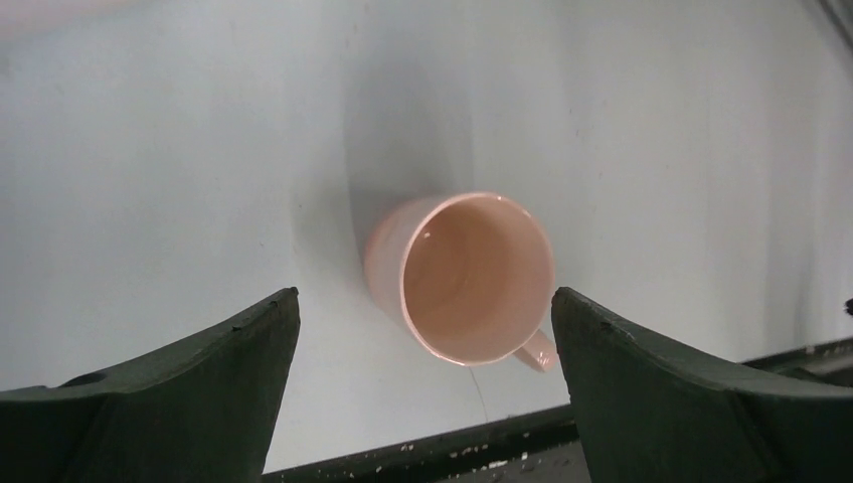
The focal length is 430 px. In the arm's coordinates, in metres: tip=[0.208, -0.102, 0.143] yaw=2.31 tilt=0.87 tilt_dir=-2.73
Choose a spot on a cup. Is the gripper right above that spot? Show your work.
Cup: pixel (457, 251)
Going straight down, the gripper lands at: (349, 260)
Gap right in the image ≈ 0.073 m
Gap up in the image ≈ 0.004 m
Image right, in the arm's axes = (cos(yaw), sin(yaw)) = (cos(2.31), sin(2.31)) = (-0.674, 0.739)
Image up, in the arm's axes = (-sin(yaw), cos(yaw)) = (-0.739, -0.674)
Move = gap right × image right + gap up × image up = 0.073 × (-0.674, 0.739) + 0.004 × (-0.739, -0.674) = (-0.052, 0.051) m
Goal = tip + move = (0.208, -0.102) + (-0.052, 0.051) = (0.156, -0.051) m
Distance to move = √((-0.052)² + 0.051²) = 0.073 m
Lined up (within 0.02 m)? 0.073 ≥ 0.02, so no
